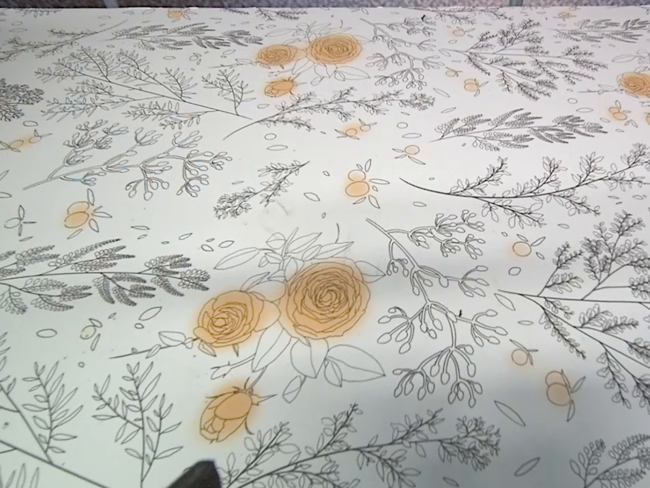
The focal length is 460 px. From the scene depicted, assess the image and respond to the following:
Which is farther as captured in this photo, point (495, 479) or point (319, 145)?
point (319, 145)

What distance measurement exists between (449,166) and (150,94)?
0.202 metres

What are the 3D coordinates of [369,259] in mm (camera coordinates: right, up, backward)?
(23, -7, -223)

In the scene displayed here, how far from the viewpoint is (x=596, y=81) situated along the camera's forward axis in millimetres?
281

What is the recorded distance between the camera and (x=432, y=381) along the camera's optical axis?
0.595 feet

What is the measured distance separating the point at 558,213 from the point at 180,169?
209 millimetres

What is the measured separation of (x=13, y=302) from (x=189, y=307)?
0.077 m

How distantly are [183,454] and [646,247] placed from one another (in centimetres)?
21.8

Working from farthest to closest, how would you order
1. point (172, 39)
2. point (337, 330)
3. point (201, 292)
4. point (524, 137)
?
1. point (172, 39)
2. point (524, 137)
3. point (201, 292)
4. point (337, 330)

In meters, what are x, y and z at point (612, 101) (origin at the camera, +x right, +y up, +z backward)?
(0.191, 0.089, -0.267)

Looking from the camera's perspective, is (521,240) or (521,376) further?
(521,240)

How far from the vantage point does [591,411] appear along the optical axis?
0.160 metres

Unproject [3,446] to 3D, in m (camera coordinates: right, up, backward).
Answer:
(-0.110, -0.067, -0.202)

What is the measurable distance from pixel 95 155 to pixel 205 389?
0.536 ft

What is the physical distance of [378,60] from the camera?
0.328 metres

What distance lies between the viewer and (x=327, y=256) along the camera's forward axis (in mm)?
228

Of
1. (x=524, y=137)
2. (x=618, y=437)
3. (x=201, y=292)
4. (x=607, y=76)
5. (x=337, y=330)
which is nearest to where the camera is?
(x=618, y=437)

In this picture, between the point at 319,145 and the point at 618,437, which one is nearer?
the point at 618,437

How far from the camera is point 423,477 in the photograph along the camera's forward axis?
0.531ft

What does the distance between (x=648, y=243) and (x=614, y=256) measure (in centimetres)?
2.1

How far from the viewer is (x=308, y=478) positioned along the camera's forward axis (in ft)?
0.560

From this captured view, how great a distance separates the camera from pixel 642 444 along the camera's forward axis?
0.150m

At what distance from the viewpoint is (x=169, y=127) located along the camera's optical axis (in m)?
0.308
